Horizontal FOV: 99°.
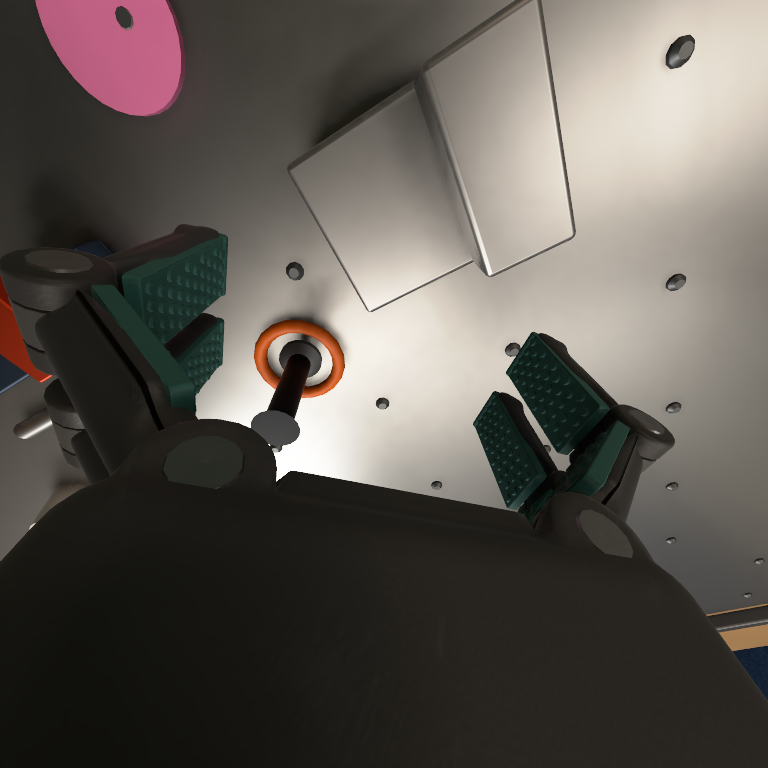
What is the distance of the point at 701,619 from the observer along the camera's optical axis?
0.040 meters

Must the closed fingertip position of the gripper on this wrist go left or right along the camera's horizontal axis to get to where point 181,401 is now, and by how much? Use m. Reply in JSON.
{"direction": "left", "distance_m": 0.026}

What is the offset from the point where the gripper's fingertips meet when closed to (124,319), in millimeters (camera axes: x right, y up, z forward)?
(-40, -4, -74)

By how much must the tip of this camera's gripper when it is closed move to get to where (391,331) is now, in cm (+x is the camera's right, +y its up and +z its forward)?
(1.4, 5.8, 31.9)

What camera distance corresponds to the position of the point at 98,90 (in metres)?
0.294

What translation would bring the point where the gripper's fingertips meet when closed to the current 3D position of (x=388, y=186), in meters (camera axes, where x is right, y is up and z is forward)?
(0.008, 0.146, 0.135)

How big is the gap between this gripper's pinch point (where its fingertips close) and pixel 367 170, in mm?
201

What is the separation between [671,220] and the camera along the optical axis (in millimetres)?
374

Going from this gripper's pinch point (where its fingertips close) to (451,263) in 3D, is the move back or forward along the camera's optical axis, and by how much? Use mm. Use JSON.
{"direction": "forward", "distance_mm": 171}

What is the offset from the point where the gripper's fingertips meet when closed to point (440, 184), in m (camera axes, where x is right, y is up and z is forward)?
(0.050, 0.147, 0.135)

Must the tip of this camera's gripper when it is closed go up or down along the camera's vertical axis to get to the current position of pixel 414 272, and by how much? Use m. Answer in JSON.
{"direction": "up", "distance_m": 0.090}

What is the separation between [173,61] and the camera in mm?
284

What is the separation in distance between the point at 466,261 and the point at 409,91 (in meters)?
0.130

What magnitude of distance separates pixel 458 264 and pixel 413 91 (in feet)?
0.423

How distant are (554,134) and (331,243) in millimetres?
178

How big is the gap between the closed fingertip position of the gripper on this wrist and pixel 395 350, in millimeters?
339

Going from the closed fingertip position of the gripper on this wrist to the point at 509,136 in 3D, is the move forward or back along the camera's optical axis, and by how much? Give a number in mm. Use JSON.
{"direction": "forward", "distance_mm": 77}

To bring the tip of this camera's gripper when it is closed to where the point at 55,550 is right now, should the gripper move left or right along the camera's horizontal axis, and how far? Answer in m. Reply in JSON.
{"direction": "left", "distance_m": 0.022}

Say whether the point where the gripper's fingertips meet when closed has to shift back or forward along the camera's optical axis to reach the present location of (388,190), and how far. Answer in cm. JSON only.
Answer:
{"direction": "forward", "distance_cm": 13.6}

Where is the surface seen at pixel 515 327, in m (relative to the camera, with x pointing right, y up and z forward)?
(0.182, 0.078, 0.448)
